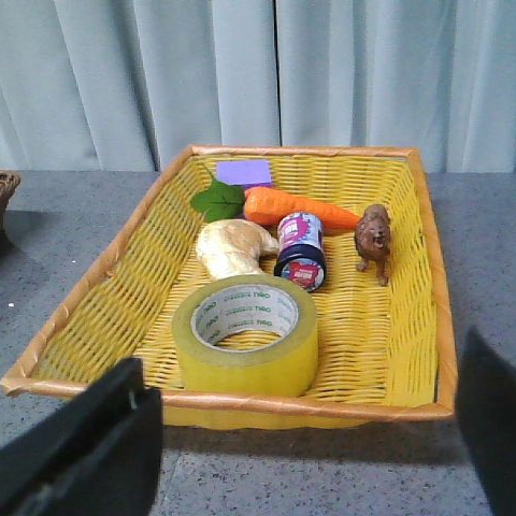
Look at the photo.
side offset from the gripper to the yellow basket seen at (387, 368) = 6.8 cm right
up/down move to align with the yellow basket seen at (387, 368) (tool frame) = 16.7 cm down
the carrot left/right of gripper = left
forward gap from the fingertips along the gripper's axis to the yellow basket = 26.1 cm
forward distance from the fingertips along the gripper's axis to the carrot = 43.4 cm
